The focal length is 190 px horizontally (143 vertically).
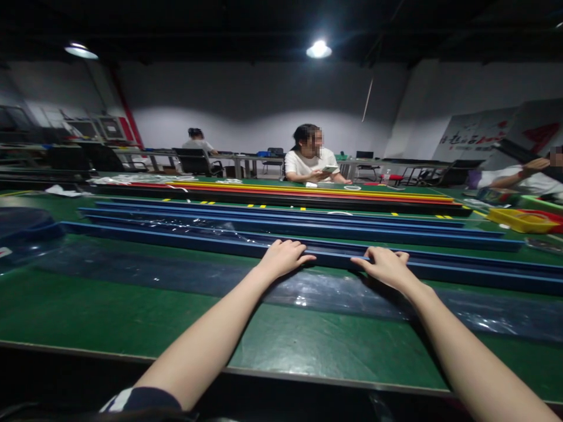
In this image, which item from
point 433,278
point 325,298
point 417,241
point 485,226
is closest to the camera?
point 325,298

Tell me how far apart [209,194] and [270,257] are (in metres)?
0.668

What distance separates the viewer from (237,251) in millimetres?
417

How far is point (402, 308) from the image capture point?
0.293 metres

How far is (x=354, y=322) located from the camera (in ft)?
0.899

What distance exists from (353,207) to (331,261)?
1.530ft

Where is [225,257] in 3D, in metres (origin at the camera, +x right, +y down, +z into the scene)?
(-0.127, 0.141, 0.427)

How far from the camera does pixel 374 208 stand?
0.784 metres

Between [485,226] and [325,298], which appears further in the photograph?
[485,226]

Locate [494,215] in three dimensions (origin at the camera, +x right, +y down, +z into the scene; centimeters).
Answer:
(82.1, 2.5, 66.9)

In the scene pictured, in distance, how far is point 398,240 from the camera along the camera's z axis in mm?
493

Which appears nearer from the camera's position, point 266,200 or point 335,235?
point 335,235

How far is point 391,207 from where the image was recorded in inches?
30.90

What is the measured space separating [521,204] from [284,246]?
124.1cm

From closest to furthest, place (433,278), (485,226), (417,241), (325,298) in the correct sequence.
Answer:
1. (325,298)
2. (433,278)
3. (417,241)
4. (485,226)

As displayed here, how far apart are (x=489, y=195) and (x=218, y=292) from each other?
136.1 cm

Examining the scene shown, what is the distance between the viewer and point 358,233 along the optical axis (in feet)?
1.686

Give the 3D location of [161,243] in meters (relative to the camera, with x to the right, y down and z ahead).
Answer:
(-0.285, 0.102, 0.459)

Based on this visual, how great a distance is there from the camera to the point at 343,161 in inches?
140.81

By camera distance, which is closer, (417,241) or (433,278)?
(433,278)

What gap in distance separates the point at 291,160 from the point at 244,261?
1.237 m

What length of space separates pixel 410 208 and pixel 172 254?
2.924 ft

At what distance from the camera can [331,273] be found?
385mm
